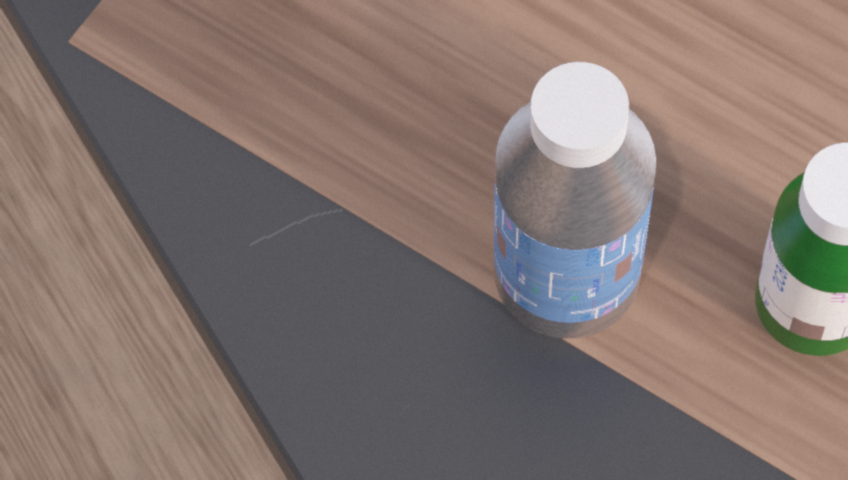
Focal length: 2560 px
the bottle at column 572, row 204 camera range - 806 mm.
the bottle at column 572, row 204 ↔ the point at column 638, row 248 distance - 55 mm.
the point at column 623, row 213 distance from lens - 813 mm.
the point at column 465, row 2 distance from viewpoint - 950 mm.
